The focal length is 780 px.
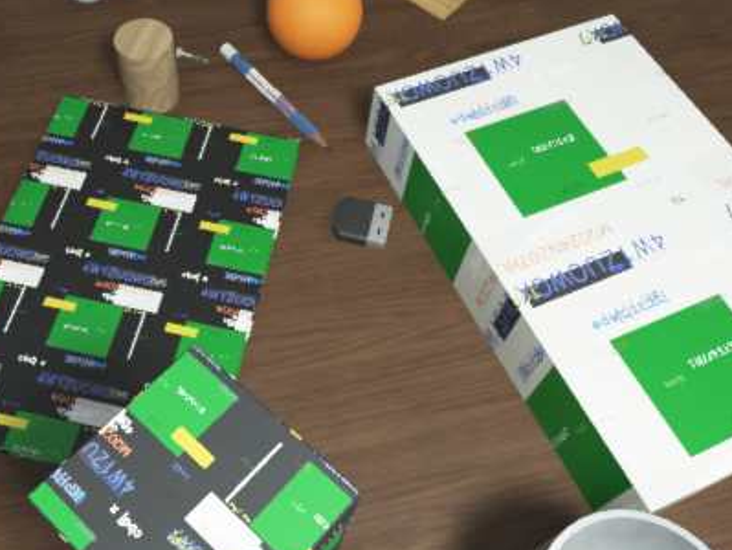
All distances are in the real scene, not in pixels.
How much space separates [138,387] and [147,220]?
113mm

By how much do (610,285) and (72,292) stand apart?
0.31m

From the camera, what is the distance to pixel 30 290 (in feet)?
1.49

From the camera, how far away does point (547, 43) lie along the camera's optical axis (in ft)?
1.79

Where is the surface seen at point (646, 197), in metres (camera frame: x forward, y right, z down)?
(0.487, 0.167, -0.047)

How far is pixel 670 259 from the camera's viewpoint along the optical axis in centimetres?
46.5

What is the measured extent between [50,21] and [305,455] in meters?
0.48

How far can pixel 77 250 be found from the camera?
471mm

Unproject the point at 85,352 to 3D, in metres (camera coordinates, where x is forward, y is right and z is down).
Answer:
(0.438, -0.161, 0.045)

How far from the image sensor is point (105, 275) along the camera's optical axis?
46.4 centimetres

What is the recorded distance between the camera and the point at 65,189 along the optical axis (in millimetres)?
492

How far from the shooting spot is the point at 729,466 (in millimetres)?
405

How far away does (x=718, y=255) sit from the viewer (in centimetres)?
47.1

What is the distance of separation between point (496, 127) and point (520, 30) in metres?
0.17
